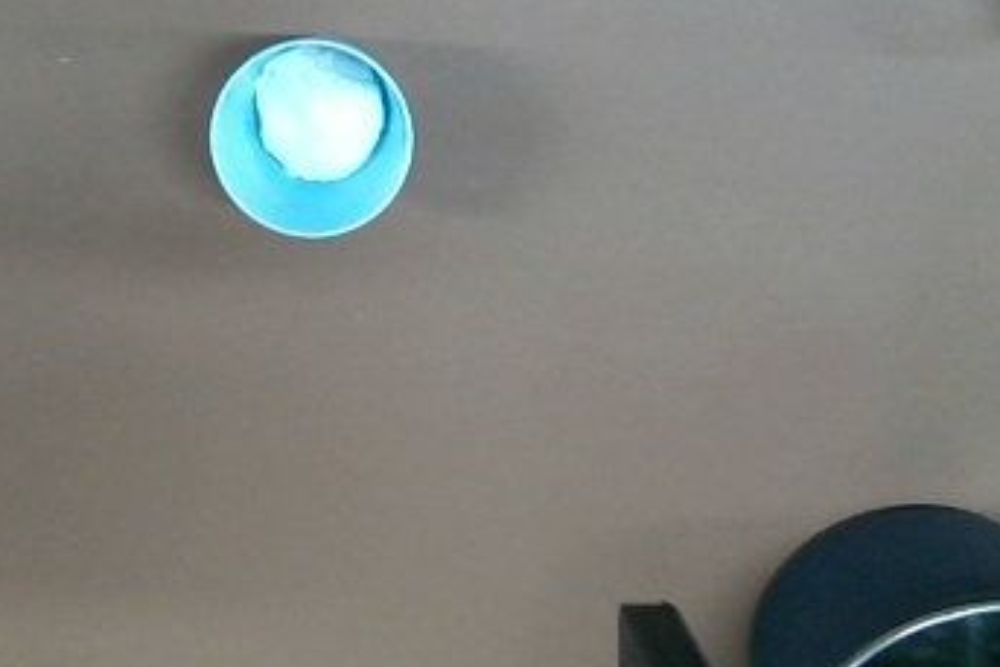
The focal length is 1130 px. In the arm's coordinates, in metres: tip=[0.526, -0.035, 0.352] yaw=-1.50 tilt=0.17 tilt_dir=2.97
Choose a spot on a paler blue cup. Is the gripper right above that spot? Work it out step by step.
Paler blue cup: pixel (313, 138)
Going straight down, the gripper lands at: (365, 126)
Gap right in the image ≈ -0.023 m
Gap up in the image ≈ -0.004 m
Image right, in the arm's axes = (cos(yaw), sin(yaw)) = (cos(-1.50), sin(-1.50)) = (0.071, -0.997)
Image up, in the arm's axes = (-sin(yaw), cos(yaw)) = (0.997, 0.071)
Move = gap right * image right + gap up * image up = -0.023 * (0.071, -0.997) + (-0.004) * (0.997, 0.071) = (-0.006, 0.023) m
New position = tip + move = (0.526, -0.035) + (-0.006, 0.023) = (0.520, -0.012) m
Distance to move = sqrt((-0.006)^2 + 0.023^2) = 0.024 m
Lined up (within 0.02 m)? 0.024 >= 0.02, so no
